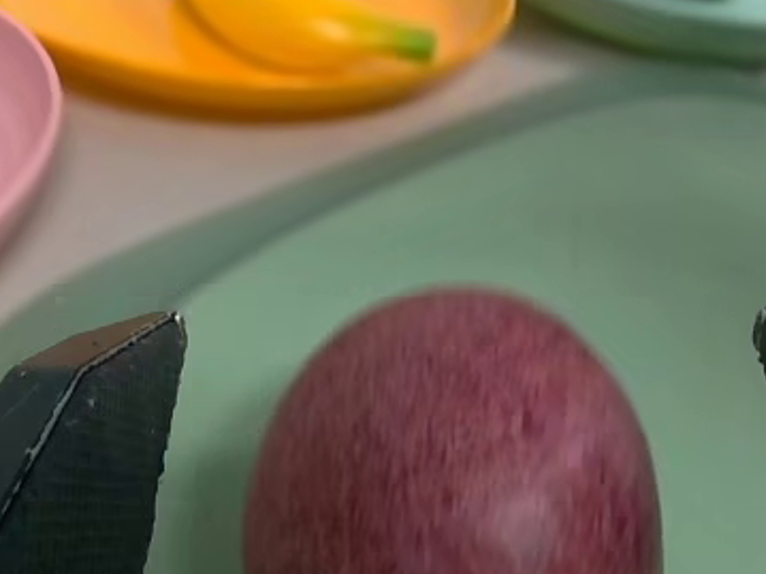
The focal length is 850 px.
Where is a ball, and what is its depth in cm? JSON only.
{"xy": [455, 521], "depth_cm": 9.2}
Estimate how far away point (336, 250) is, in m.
0.204
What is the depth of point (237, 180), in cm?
22.8
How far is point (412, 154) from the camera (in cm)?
24.8
